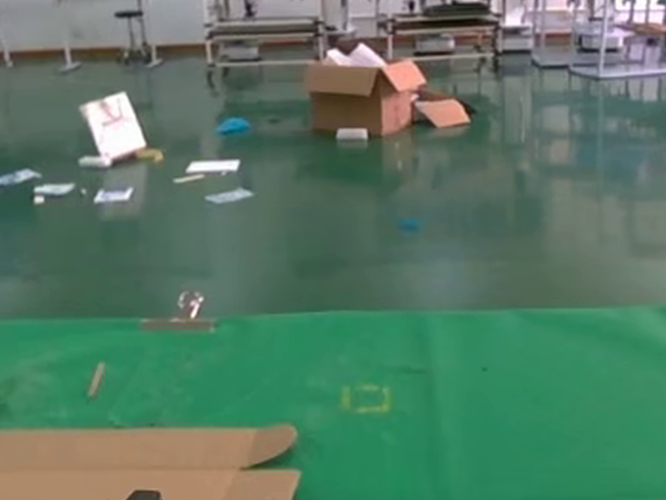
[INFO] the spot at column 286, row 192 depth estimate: 366 cm.
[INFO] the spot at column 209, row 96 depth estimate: 549 cm.
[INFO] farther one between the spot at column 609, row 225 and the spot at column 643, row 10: The spot at column 643, row 10.
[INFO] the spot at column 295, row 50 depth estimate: 642 cm.
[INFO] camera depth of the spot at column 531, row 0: 616 cm.
